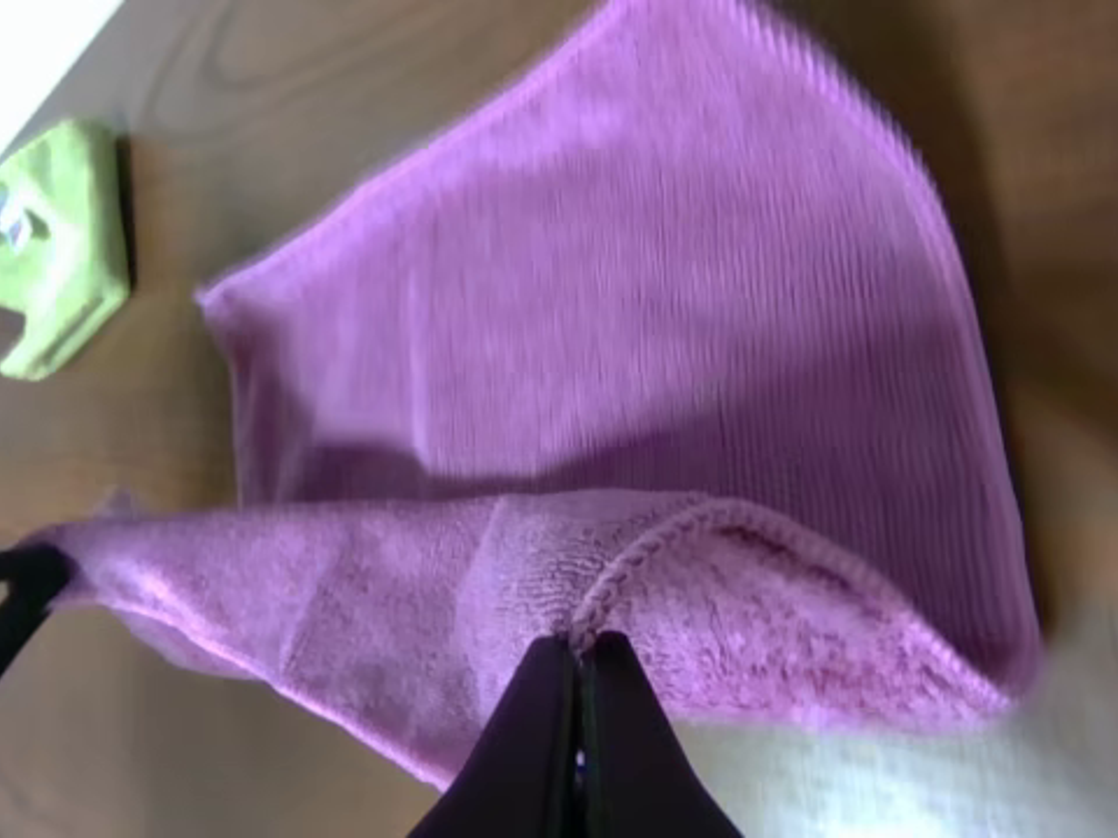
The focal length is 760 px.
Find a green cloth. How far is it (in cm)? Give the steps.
Location: (43, 247)
Opposite edges: (30, 143), (52, 370)
Apparent size = √((52 − 30)² + (370 − 143)²) = 228 px
Physical size ≈ 14.6 cm
Distance = focal length × physical size / apparent size = 760 × 14.6 / 228 = 48.7 cm
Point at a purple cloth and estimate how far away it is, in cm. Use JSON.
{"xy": [616, 410], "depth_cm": 19.2}
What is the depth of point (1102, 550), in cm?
12.6
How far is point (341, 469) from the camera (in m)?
0.270
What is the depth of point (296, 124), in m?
0.322
